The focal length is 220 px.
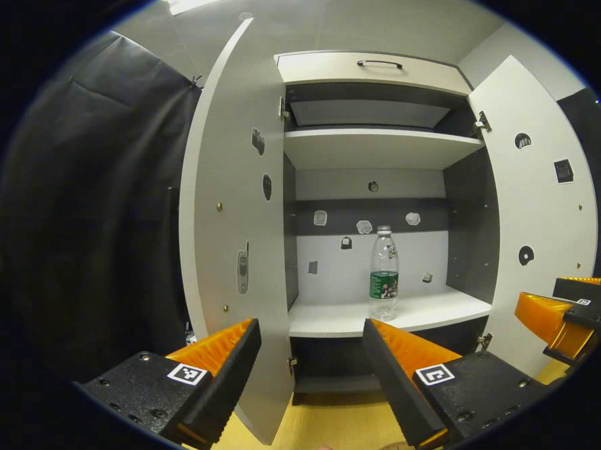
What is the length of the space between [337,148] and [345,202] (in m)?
0.208

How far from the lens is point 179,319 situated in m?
0.608

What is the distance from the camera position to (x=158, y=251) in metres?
0.597

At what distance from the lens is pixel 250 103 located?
22.1cm

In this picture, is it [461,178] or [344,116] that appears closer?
[461,178]

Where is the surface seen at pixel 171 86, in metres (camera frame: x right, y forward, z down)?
(-0.527, 0.572, -0.630)

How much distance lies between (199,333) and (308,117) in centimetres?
69.2

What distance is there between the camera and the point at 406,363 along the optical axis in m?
0.077

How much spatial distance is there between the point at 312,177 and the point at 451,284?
598mm

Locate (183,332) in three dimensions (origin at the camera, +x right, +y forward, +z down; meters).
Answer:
(-0.427, 0.605, 0.436)

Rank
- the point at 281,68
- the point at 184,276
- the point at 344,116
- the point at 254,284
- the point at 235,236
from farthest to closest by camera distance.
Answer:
the point at 344,116 → the point at 281,68 → the point at 254,284 → the point at 235,236 → the point at 184,276

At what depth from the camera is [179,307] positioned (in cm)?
62.8

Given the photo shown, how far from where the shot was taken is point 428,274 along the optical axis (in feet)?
1.961

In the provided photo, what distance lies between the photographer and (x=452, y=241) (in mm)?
561

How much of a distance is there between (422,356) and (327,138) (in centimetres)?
46.5

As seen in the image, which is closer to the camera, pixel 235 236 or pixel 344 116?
pixel 235 236

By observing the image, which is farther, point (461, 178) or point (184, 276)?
point (461, 178)

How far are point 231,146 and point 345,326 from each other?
40.9 centimetres

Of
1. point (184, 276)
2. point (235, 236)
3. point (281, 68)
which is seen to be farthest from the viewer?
point (281, 68)

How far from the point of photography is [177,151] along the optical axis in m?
0.662

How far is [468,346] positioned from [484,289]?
7.24 inches

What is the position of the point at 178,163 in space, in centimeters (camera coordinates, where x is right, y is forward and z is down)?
(-44.7, 67.0, -25.5)

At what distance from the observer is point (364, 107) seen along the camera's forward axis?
53.3cm
